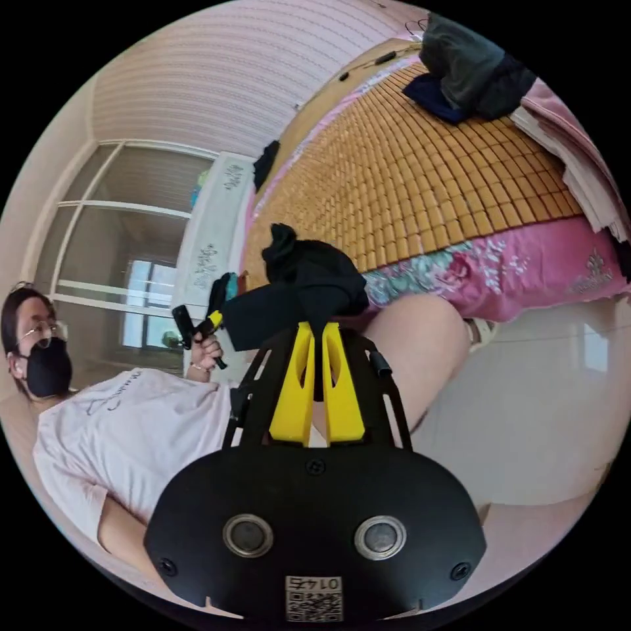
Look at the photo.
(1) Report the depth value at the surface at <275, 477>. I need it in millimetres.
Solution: 41 mm
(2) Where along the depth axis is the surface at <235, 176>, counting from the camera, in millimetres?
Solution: 1453 mm
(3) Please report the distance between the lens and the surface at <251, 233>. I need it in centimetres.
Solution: 128.5 cm
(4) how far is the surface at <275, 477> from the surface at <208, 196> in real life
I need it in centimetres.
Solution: 206.1 cm
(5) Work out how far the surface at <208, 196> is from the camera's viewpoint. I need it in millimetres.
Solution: 1345 mm
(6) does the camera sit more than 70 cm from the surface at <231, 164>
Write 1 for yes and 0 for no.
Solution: 1
